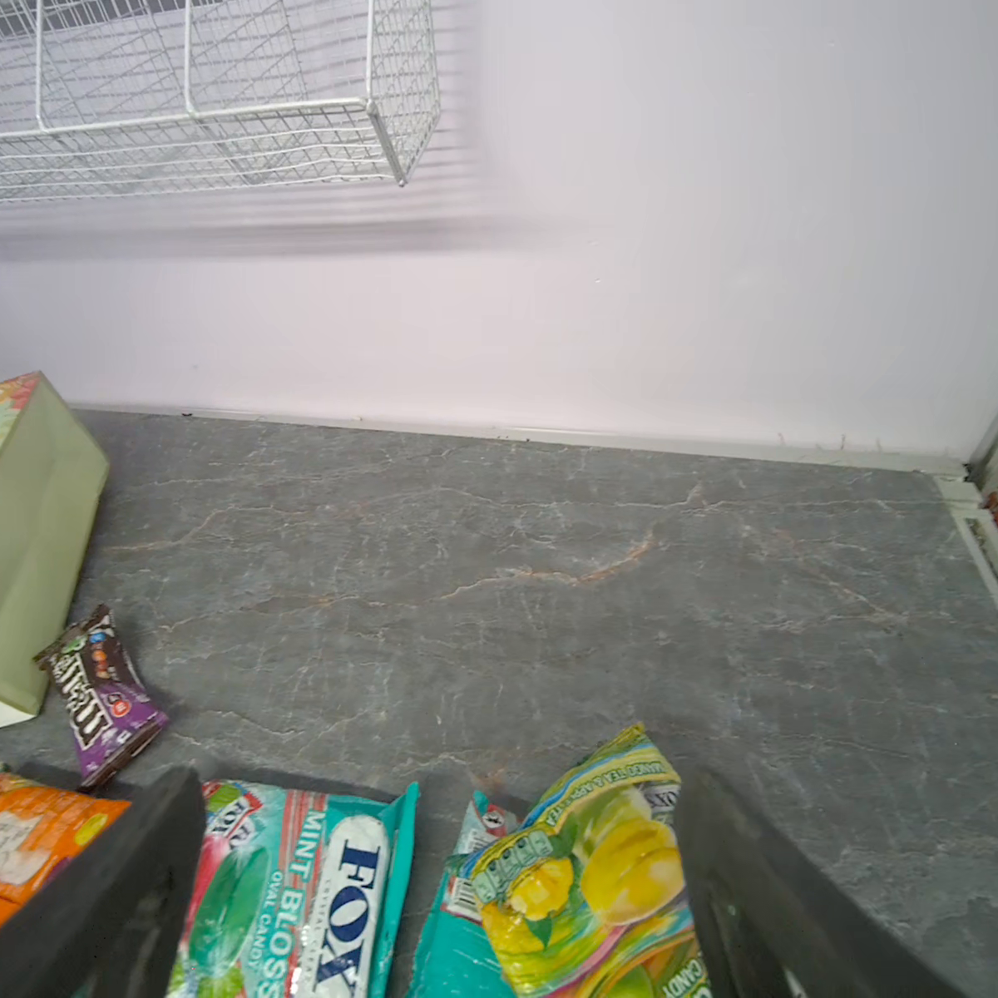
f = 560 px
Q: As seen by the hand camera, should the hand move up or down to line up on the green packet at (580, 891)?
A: down
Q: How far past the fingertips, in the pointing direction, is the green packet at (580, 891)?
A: about 0.082m
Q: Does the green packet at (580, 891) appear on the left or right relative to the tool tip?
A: right
